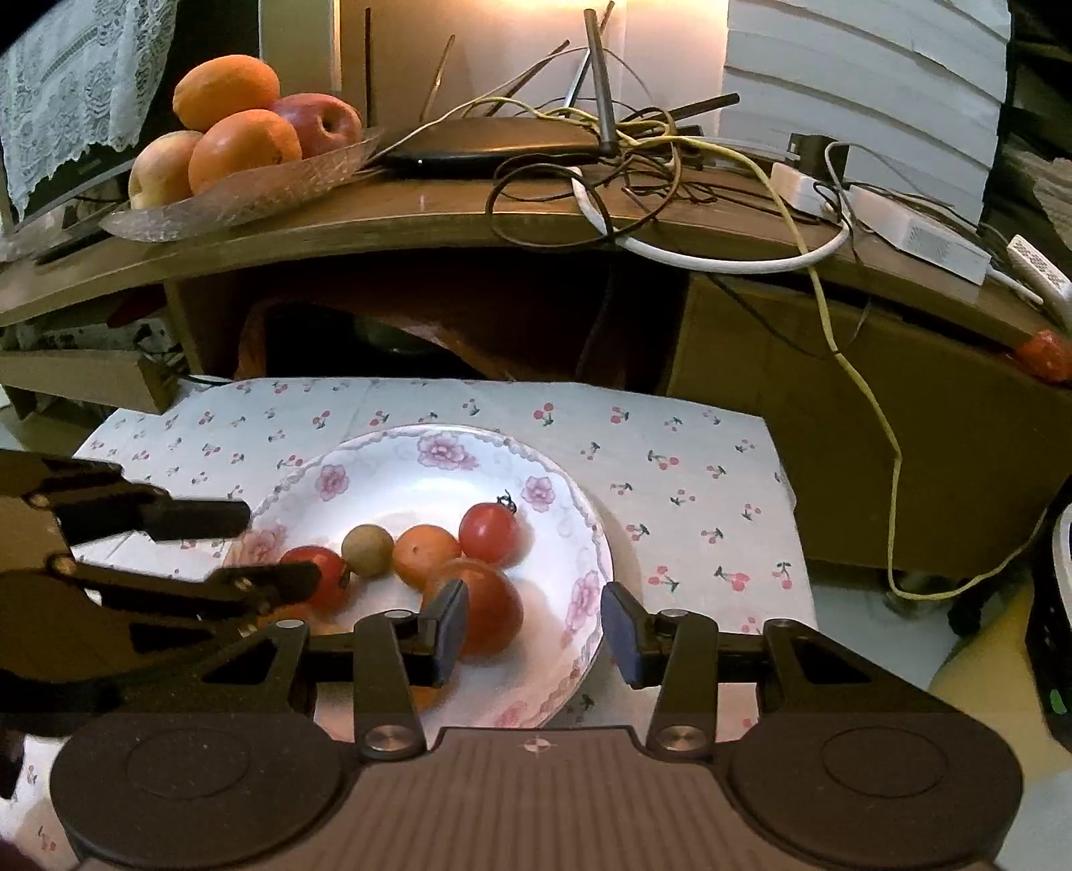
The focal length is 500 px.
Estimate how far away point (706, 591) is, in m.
0.22
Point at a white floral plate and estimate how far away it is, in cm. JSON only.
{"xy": [396, 479], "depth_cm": 25.6}
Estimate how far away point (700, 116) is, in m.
0.44
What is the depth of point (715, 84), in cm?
41.6
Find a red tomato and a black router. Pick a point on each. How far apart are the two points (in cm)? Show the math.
Red tomato: at (489, 533), depth ≈ 21.4 cm
Black router: at (474, 146), depth ≈ 32.4 cm
Offset across the image ≈ 28.1 cm
Depth offset = 32.4 - 21.4 = 11.0 cm
Total distance = sqrt(offset across the image^2 + depth offset^2) = sqrt(28.1^2 + 11.0^2) = 30.2 cm
